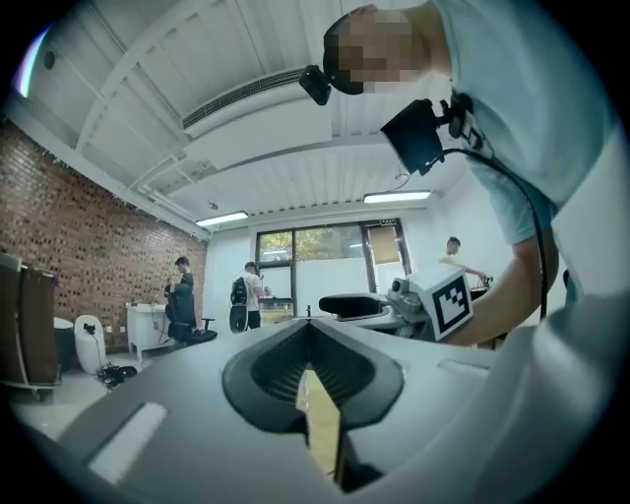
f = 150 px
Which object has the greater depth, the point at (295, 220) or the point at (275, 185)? point at (295, 220)
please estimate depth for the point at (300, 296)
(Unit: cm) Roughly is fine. 323
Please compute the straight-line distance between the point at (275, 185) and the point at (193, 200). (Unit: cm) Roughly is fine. 184
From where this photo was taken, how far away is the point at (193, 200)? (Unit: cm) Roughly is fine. 257
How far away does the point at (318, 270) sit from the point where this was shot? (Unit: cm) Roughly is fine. 334
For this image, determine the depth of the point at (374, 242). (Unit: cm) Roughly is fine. 332
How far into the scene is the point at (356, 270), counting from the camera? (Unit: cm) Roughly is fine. 321
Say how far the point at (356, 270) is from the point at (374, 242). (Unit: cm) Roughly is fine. 78
